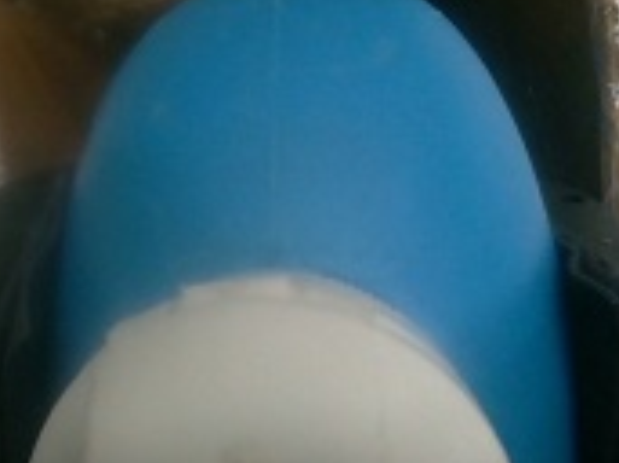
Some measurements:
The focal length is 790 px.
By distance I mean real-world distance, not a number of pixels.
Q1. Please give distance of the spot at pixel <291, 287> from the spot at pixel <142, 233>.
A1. Approximately 1.8 cm.

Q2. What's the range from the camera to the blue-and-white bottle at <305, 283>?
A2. Approximately 7.0 cm.

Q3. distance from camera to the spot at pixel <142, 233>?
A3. Approximately 7.8 cm.

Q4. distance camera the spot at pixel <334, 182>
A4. Approximately 7.7 cm.

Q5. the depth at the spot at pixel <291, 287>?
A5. Approximately 7.0 cm.

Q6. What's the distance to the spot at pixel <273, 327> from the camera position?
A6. Approximately 6.5 cm.

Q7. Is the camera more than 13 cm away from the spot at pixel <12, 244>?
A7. No.

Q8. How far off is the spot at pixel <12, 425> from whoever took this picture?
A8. Approximately 7.6 cm.

